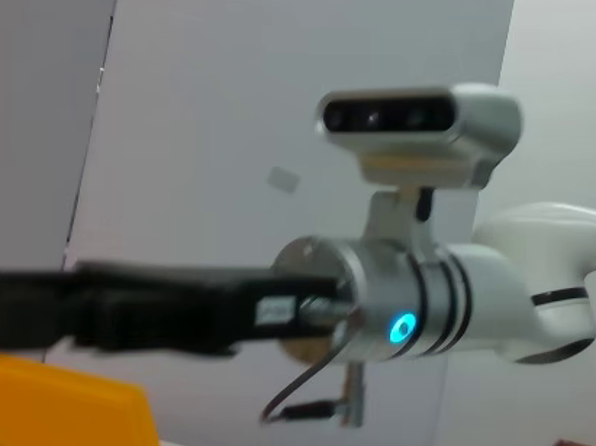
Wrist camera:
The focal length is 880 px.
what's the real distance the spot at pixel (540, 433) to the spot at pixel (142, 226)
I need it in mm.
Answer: about 2143 millimeters
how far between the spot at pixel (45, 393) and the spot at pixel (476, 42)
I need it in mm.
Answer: about 575 millimeters
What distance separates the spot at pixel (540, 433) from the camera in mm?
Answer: about 2732 millimeters
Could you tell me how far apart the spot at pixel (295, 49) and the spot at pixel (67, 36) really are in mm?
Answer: about 220 millimeters
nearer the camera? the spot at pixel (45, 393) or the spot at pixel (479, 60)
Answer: the spot at pixel (45, 393)
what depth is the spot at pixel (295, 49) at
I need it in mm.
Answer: about 900 millimeters
